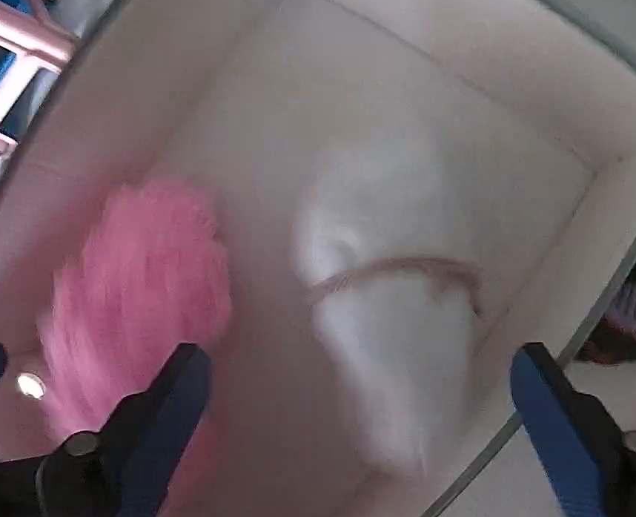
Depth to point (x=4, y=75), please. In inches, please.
31.6
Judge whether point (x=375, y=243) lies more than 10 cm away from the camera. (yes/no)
Yes.
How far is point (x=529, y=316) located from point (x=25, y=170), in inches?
8.4
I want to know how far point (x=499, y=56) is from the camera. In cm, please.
16.2
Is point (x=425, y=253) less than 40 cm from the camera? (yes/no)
Yes.
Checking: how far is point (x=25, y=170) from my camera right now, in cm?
16.3
